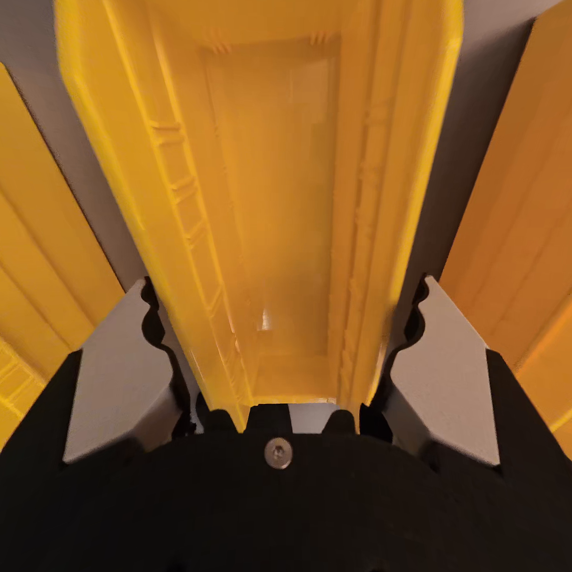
What's the camera's distance to the yellow bin at (278,192)?
~7.0 in

What's the camera's distance to the spot at pixel (102,65)?
~2.9 in

What's the camera's distance to the spot at pixel (104,57)?
~2.9 in

What's the camera's distance to the spot at pixel (215,204)?
~6.0 in

What's the camera's distance to the spot at pixel (252,137)?
~6.3 in

What's the camera's distance to the spot at pixel (191,544)?
~1.5 in

